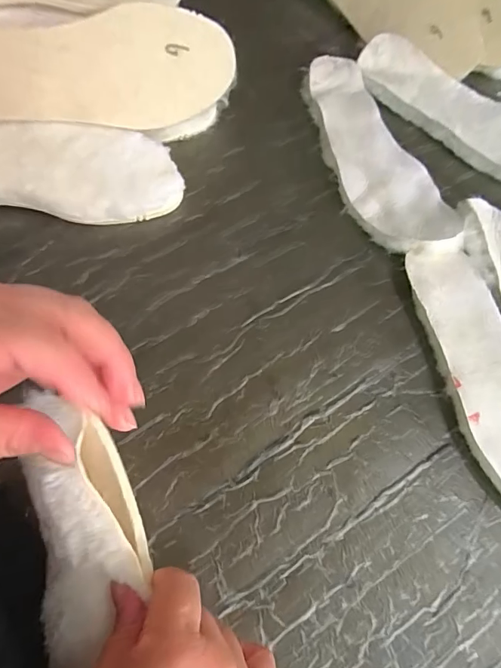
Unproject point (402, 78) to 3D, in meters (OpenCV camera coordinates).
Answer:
(0.175, -0.291, 0.499)

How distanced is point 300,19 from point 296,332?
0.41 metres

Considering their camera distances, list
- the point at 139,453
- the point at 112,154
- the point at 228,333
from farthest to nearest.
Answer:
the point at 112,154 > the point at 228,333 > the point at 139,453

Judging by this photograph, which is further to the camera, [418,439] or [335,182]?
[335,182]

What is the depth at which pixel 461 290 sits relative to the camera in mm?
382

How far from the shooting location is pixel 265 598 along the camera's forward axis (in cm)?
28.8

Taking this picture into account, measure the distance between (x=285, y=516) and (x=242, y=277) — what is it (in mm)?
212

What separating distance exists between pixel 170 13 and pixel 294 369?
345 mm

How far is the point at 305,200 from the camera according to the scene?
1.449ft

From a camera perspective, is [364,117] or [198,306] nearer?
[198,306]

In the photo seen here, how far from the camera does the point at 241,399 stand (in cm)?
34.8

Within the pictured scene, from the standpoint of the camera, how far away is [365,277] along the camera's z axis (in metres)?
0.41

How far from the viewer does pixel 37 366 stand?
158 millimetres

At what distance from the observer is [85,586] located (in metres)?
0.22

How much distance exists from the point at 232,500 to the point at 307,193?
0.31 metres

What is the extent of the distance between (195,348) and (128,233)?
14.0cm

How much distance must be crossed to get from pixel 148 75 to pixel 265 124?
0.13 meters

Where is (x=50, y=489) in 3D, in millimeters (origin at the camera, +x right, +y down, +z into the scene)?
(-109, 86, 230)

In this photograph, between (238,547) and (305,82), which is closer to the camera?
(238,547)

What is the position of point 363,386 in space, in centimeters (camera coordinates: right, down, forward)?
(9.7, 4.6, 35.9)

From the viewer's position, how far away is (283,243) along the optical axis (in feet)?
1.37

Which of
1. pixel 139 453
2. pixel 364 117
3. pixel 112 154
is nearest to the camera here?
pixel 139 453

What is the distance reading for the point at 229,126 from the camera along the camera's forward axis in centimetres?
48.2
